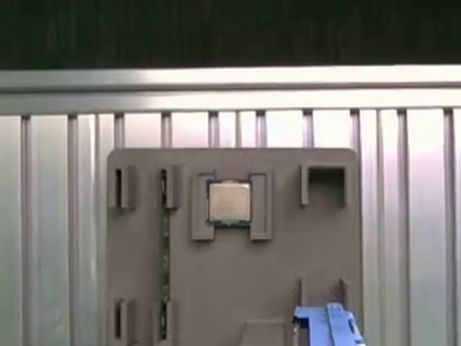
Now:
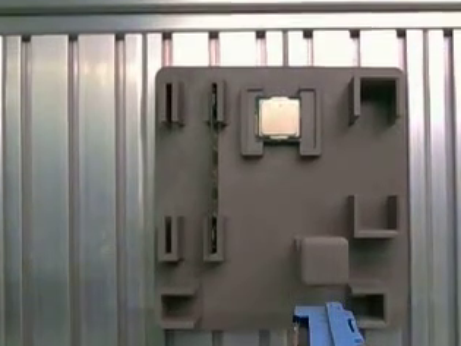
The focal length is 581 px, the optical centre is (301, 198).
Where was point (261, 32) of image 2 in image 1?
[213, 113]
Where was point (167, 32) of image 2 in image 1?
[119, 113]
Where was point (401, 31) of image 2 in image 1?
[355, 110]
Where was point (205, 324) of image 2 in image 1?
out of view
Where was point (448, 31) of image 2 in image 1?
[402, 110]
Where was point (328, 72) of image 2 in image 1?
[280, 154]
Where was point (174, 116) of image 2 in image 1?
[124, 201]
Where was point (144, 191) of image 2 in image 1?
[96, 272]
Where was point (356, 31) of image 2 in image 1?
[309, 110]
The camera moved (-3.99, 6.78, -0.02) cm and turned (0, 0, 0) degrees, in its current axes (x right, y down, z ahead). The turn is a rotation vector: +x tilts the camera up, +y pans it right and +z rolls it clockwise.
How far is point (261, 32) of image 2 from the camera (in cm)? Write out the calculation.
Same point in image 1: (213, 113)
Lens distortion: small
With the camera's turn undone = (213, 113) rotated by (0, 0, 0) degrees = (213, 113)
Disparity in y = 113 − 32 = 81 px
Pixels from centre = 113 − 198 = -85 px
Depth = (focal length × move down − pixels from centre × move ahead) / disparity = (581 × 6.78 − (-85) × (-0.02)) / 81 = (3939.18 − 1.7) / 81 = 3937.48 / 81 = 48.6 cm
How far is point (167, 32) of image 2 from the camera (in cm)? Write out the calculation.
Same point in image 1: (119, 113)
Lens distortion: small
With the camera's turn undone = (119, 113) rotated by (0, 0, 0) degrees = (119, 113)
Disparity in y = 113 − 32 = 81 px
Pixels from centre = 113 − 198 = -85 px
Depth = (focal length × move down − pixels from centre × move ahead) / disparity = (581 × 6.78 − (-85) × (-0.02)) / 81 = (3939.18 − 1.7) / 81 = 3937.48 / 81 = 48.6 cm
